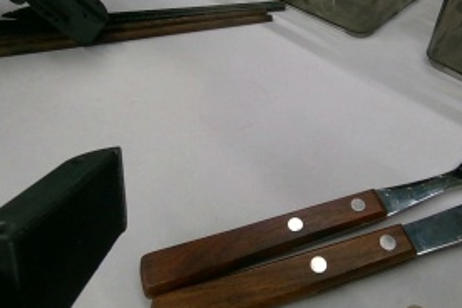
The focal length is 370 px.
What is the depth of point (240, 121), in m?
0.19
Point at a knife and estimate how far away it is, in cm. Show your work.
Position in the image: (250, 292)
Opposite edges: (308, 252), (320, 290)
Span in pixels = √((320 - 308)² + (290 - 252)²) = 40 px
Real span ≈ 1.3 cm
Distance from the camera = focal length · real span / span in pixels = 370 · 1.3 / 40 = 12.0 cm
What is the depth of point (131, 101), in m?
0.21
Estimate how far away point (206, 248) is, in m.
0.14
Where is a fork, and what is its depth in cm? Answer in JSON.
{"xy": [186, 263], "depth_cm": 13.3}
